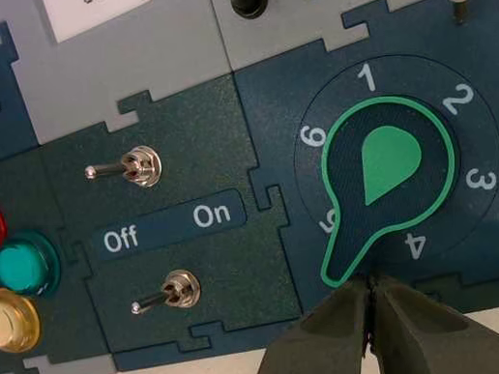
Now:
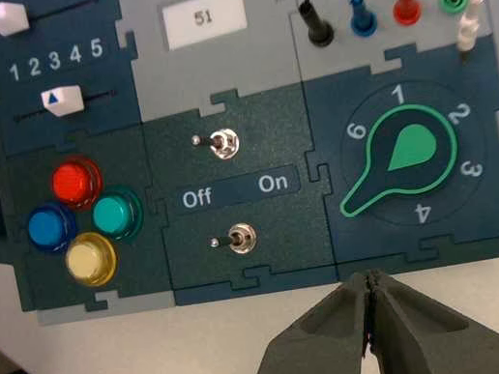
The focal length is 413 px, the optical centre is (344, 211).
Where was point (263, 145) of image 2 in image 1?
[192, 164]
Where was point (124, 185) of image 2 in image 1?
[31, 227]
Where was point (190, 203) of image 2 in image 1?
[114, 246]
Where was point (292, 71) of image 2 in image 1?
[217, 58]
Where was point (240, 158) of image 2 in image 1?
[165, 185]
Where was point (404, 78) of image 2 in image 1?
[374, 53]
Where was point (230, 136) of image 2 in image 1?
[148, 157]
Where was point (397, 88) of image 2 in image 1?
[365, 68]
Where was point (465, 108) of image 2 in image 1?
[466, 90]
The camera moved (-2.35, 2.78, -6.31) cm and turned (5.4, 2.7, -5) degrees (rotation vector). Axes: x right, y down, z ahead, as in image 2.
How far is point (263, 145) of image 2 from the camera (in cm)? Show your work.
Match in image 1: (192, 164)
Lens distortion: small
With the camera's turn undone = (192, 164) rotated by (-5.4, -2.7, 5) degrees = (174, 189)
Disparity in x = 174 − 263 = -89 px
Pixels from centre = 174 − 344 = -170 px
Depth = (focal length × move right − pixels from centre × move ahead) ÷ disparity = (413 × (-2.35) − (-170) × (-6.31)) ÷ (-89) = (-970.55 − 1072.7) ÷ (-89) = -2043.25 ÷ (-89) = 23.0 cm
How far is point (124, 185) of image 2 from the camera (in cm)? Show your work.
Match in image 1: (31, 227)
Lens distortion: small
With the camera's turn undone = (31, 227) rotated by (-5.4, -2.7, 5) degrees = (-4, 238)
Disparity in x = -4 − 124 = -128 px
Pixels from centre = -4 − 344 = -348 px
Depth = (focal length × move right − pixels from centre × move ahead) ÷ disparity = (413 × (-2.35) − (-348) × (-6.31)) ÷ (-128) = (-970.55 − 2195.88) ÷ (-128) = -3166.43 ÷ (-128) = 24.7 cm
